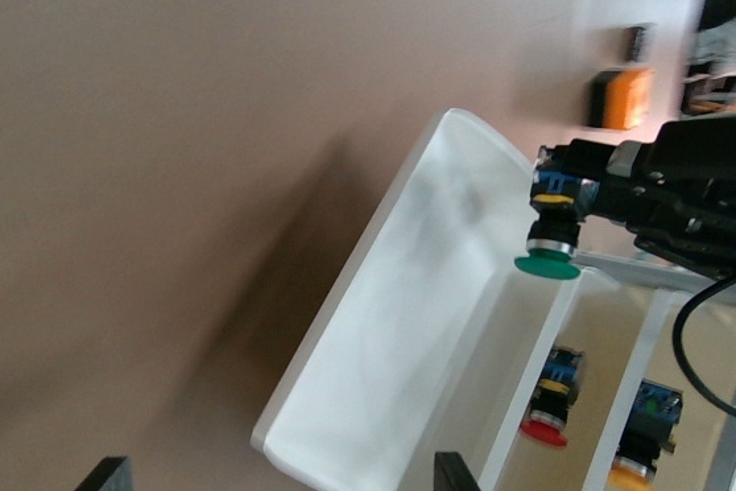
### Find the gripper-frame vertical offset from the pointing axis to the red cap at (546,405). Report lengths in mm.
down by 71

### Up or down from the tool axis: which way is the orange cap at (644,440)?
down

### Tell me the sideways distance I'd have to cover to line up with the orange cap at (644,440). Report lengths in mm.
right by 249

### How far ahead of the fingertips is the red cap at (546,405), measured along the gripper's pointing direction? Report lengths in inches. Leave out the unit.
9.9

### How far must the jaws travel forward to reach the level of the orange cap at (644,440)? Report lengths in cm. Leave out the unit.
20.1

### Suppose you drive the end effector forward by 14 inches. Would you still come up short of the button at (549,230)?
no

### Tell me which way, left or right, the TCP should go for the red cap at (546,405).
right

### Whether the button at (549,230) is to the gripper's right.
yes

